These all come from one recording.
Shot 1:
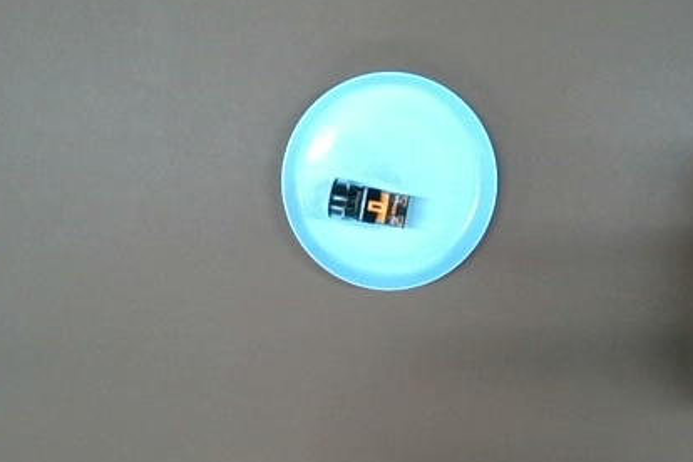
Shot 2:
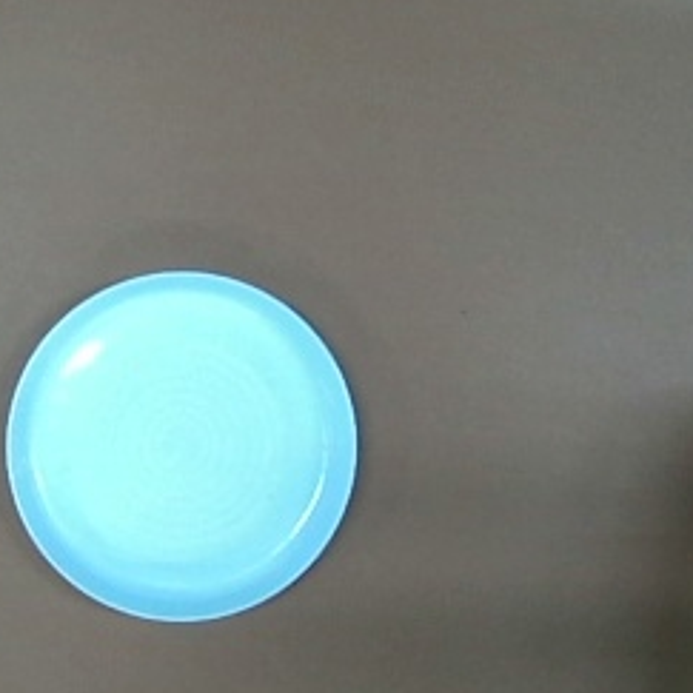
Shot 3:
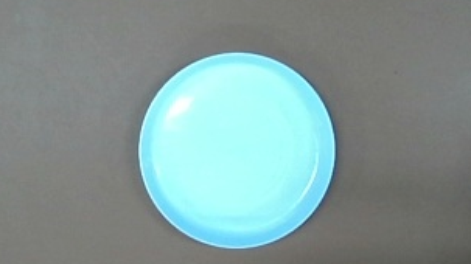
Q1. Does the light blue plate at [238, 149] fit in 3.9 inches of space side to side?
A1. no

